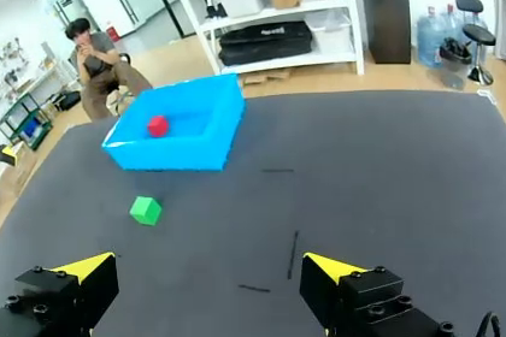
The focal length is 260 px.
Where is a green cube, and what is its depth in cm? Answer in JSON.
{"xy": [147, 211], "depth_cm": 35.2}
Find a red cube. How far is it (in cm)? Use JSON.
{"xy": [157, 126], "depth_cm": 48.5}
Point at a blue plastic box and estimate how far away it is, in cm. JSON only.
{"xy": [203, 108], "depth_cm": 49.9}
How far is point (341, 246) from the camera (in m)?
0.245
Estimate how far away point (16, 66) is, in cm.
357.8
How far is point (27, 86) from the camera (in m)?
3.813
